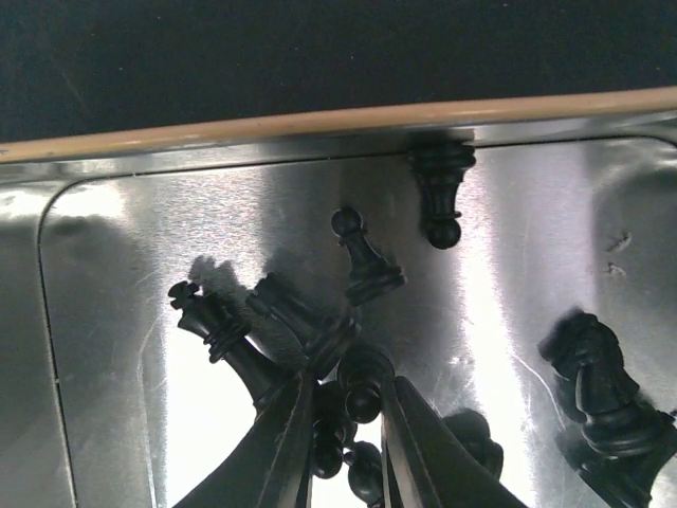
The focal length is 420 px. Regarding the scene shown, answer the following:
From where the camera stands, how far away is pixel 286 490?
2.44 inches

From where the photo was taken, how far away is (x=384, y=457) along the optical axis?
91 mm

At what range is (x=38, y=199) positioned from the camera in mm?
113

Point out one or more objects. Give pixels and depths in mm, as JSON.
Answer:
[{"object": "pawn", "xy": [365, 259], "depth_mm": 102}, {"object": "black king", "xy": [217, 328], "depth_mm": 108}, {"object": "knight", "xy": [603, 397], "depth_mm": 101}, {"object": "rook", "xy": [302, 318], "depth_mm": 104}]

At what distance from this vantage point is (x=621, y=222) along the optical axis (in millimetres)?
106

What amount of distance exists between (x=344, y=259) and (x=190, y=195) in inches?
1.78

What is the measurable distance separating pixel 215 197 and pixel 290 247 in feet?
0.08

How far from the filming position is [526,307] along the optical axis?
0.11 meters

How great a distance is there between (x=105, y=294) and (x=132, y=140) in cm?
7.4

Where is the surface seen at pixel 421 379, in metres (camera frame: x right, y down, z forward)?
(0.024, 0.034, 0.115)

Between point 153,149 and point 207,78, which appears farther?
point 207,78

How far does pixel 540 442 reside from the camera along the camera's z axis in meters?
0.12

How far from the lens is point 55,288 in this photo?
118mm

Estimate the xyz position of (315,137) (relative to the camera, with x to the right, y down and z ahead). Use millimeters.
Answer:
(-3, -17, 60)

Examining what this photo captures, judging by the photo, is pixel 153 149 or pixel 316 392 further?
pixel 316 392

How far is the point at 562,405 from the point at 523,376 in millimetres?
14

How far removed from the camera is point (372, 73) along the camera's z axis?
10.9 cm
